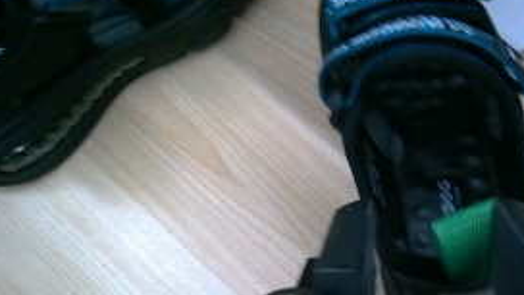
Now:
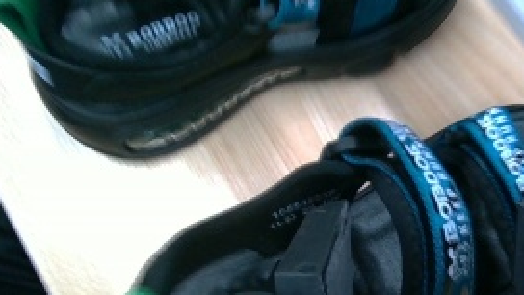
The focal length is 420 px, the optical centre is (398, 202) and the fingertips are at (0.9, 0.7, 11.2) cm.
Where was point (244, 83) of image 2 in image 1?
[93, 84]
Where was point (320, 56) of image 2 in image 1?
[153, 37]
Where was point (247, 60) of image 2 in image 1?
[80, 59]
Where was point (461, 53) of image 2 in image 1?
out of view
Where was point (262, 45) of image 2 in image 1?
[83, 39]
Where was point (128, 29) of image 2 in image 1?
out of view
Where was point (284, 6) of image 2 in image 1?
out of view
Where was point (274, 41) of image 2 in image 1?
[93, 32]
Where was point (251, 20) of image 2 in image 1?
[35, 13]
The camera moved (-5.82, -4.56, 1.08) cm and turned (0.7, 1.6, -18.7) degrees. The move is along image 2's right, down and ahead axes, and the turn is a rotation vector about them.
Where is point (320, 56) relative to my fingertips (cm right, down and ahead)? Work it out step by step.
Same point in image 1: (153, 37)
Lens distortion: small
With the camera's turn undone = (153, 37) rotated by (-0.7, -1.6, 18.7) degrees = (205, -32)
Disparity in x = 205 - 320 = -115 px
Pixels from centre = 205 - 398 = -193 px
Depth = (focal length * move right - pixels from centre * move ahead) / disparity = (420 * (-5.82) - (-193) * 1.08) / (-115) = (-2444.4 - (-208.44)) / (-115) = -2235.96 / (-115) = 19.4 cm
Right of the camera = (x - centre x) * depth / focal length = (320 - 398) * 19.4 / 420 = -3.6 cm
Down from the camera = (y - centre y) * depth / focal length = (56 - 202) * 19.4 / 420 = -6.7 cm
From the fingertips = (right, down, depth) - fingertips = (-3.6, -6.7, 19.4) - (0.9, 0.7, 11.2) = (-4.5, -7.4, 8.2) cm
Between the fingers? no
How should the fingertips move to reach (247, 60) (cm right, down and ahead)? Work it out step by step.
Same point in image 1: (80, 59)
Lens distortion: small
With the camera's turn undone = (80, 59) rotated by (-0.7, -1.6, 18.7) degrees = (127, -36)
Disparity in x = 127 - 247 = -120 px
Pixels from centre = 127 - 398 = -271 px
Depth = (focal length * move right - pixels from centre * move ahead) / disparity = (420 * (-5.82) - (-271) * 1.08) / (-120) = (-2444.4 - (-292.68)) / (-120) = -2151.72 / (-120) = 17.9 cm
Right of the camera = (x - centre x) * depth / focal length = (247 - 398) * 17.9 / 420 = -6.4 cm
Down from the camera = (y - centre y) * depth / focal length = (60 - 202) * 17.9 / 420 = -6.1 cm
From the fingertips = (right, down, depth) - fingertips = (-6.4, -6.1, 17.9) - (0.9, 0.7, 11.2) = (-7.3, -6.8, 6.7) cm
Between the fingers? no
